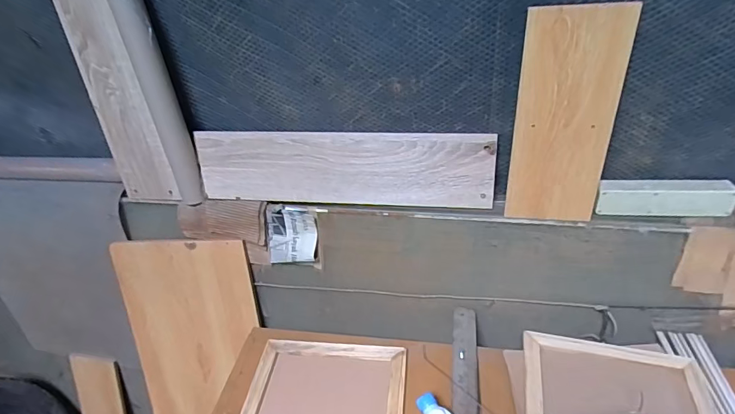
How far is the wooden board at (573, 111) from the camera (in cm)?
71.7
